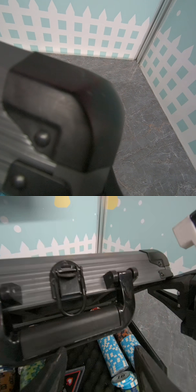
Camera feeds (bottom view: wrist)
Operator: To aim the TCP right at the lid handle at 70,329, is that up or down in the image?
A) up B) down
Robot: A
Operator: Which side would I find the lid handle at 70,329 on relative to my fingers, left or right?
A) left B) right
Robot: A
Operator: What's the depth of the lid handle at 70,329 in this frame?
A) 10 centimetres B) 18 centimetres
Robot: A
